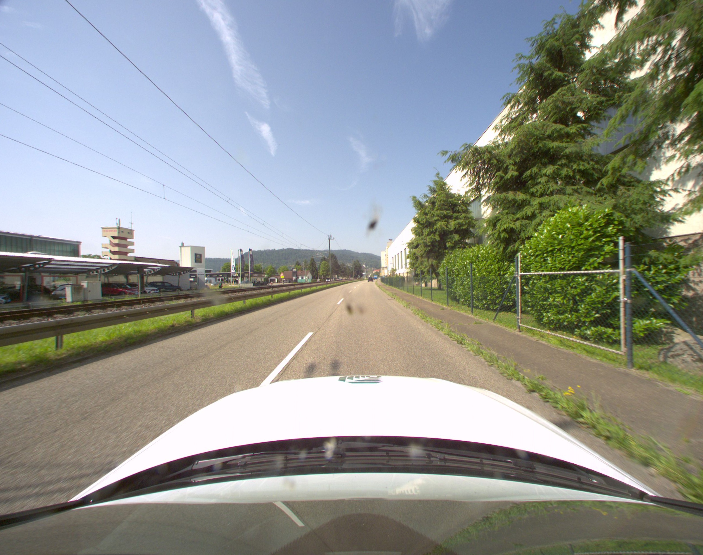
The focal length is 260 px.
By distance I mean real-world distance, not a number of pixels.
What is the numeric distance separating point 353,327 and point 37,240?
50.5m

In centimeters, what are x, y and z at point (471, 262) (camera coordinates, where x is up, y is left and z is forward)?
(54, -456, 1044)

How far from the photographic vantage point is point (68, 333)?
201 inches

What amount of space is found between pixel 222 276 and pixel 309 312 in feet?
241

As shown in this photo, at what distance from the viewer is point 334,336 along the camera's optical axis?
6872 millimetres

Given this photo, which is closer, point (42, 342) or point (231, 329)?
point (42, 342)

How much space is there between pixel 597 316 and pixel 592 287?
34.0 inches

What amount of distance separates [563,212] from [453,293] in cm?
705

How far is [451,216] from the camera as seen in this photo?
19074 millimetres

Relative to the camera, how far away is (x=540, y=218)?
22.4 feet

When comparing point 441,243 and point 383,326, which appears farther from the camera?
point 441,243

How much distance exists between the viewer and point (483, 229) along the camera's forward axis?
8.22 m

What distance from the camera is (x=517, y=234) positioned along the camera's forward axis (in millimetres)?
7413

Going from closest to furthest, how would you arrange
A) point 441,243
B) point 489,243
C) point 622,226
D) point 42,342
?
point 42,342 → point 622,226 → point 489,243 → point 441,243

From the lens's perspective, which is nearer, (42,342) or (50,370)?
(50,370)

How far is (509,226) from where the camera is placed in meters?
7.18

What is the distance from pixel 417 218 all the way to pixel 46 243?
163 feet

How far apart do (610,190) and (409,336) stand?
6963 mm

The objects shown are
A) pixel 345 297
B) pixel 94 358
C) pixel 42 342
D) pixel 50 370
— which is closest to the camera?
pixel 50 370

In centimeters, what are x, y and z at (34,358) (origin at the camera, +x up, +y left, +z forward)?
(-138, 543, 444)

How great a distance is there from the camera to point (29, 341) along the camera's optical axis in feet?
14.9

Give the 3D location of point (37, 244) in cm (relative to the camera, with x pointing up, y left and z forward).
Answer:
(412, 4245, 3499)

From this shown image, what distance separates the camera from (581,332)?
5800 millimetres
